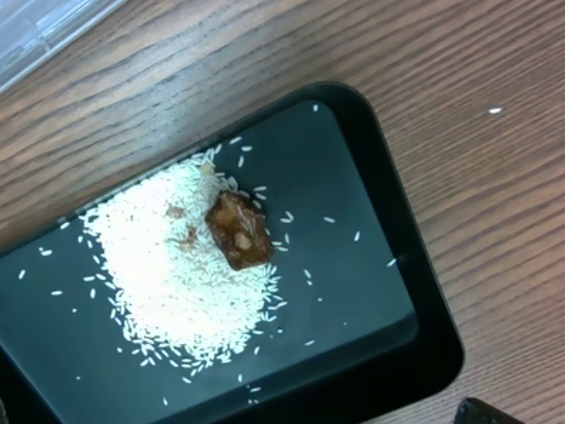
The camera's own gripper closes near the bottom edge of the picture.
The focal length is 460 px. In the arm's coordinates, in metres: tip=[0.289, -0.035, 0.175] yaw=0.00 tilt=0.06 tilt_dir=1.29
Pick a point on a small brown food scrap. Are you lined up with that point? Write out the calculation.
Small brown food scrap: at (236, 220)
Spot straight below the gripper: (224, 207)
Error right in the picture ≈ 0.007 m
Error up in the picture ≈ -0.007 m
Picture right, in the arm's axes = (cos(yaw), sin(yaw)) = (cos(0.00), sin(0.00)) = (1.000, 0.000)
Picture up, in the arm's axes = (-sin(yaw), cos(yaw)) = (0.000, 1.000)
Move = error right × picture right + error up × picture up = 0.007 × (1.000, 0.000) + (-0.007) × (0.000, 1.000) = (0.007, -0.007) m
Target = tip + move = (0.289, -0.035) + (0.007, -0.007) = (0.296, -0.042) m
Length of the move = √(0.007² + (-0.007)²) = 0.010 m
Lined up (within 0.02 m)? 0.010 < 0.02, so yes
